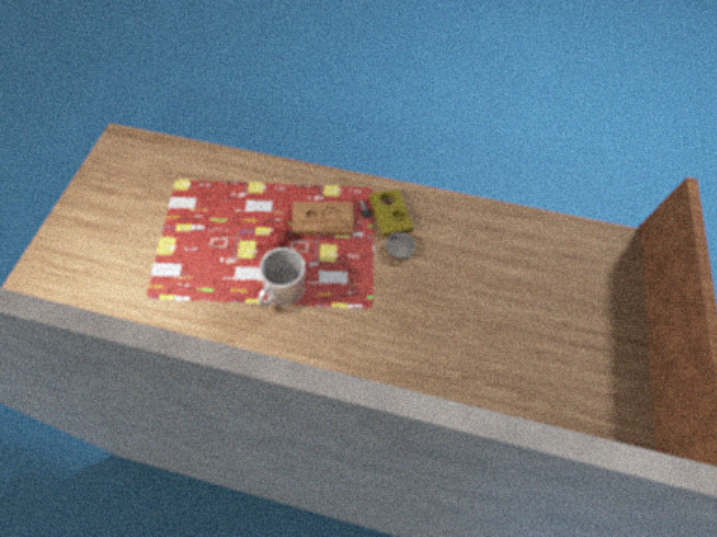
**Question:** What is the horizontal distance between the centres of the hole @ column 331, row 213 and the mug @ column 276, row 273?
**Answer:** 20 cm

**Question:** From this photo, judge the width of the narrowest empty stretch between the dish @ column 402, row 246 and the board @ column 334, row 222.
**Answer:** 7 cm

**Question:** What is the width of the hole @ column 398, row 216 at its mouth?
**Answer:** 3 cm

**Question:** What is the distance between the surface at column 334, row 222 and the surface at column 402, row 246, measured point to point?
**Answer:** 16 cm

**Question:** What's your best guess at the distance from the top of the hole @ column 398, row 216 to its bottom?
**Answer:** 1 cm

